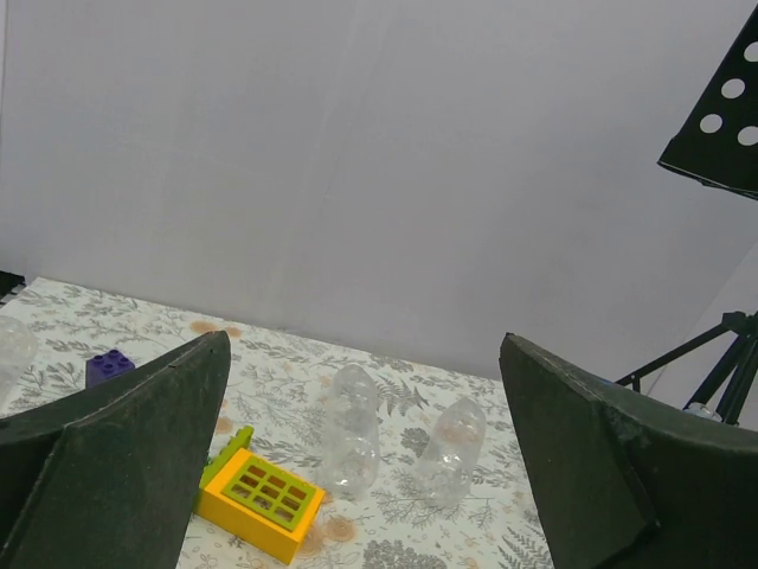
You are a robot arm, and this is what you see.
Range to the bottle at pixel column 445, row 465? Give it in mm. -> 596 mm
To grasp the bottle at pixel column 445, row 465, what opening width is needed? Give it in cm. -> 6.7 cm
